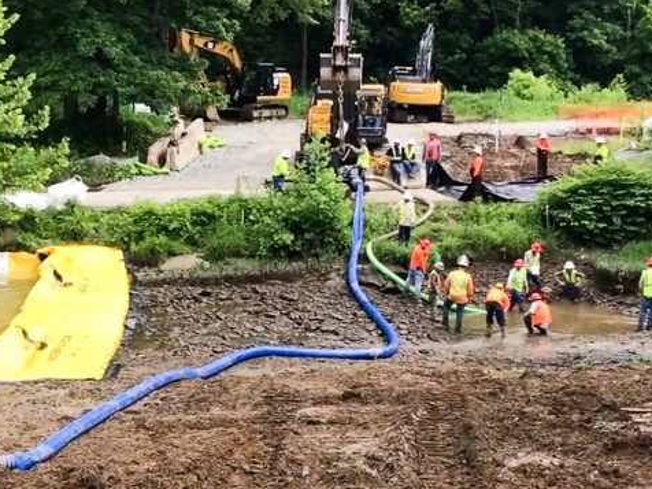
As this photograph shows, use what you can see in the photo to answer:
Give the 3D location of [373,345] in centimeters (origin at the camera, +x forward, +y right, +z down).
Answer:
(1786, 78, 167)

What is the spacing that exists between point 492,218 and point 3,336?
11.6 metres

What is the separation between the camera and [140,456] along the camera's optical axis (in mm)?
11150

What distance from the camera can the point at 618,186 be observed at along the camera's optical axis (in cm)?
2356

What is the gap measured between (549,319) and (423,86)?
23.7 m

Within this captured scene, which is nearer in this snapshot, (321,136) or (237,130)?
(321,136)

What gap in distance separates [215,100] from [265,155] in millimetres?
2431

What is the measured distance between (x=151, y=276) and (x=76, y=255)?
1601 mm

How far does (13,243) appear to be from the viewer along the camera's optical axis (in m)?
22.9

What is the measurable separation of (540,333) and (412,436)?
7.50m

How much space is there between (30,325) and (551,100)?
37031 millimetres

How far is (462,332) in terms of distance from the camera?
1890cm

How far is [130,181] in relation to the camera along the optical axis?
28.8 metres

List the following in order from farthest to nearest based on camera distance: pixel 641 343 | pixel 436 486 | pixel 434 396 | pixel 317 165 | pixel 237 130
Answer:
pixel 237 130 → pixel 317 165 → pixel 641 343 → pixel 434 396 → pixel 436 486

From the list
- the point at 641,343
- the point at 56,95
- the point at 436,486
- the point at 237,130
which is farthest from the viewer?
the point at 237,130

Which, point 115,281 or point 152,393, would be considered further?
point 115,281

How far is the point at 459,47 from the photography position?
56554 millimetres

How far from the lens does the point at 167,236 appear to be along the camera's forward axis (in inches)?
915

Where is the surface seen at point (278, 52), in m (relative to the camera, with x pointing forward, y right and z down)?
(58.44, -2.56, -10.37)

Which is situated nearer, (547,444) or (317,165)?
(547,444)

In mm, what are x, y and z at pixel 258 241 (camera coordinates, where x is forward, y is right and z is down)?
(22696, -1424, -58)

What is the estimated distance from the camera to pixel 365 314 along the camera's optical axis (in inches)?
771

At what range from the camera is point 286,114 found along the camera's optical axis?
45790mm
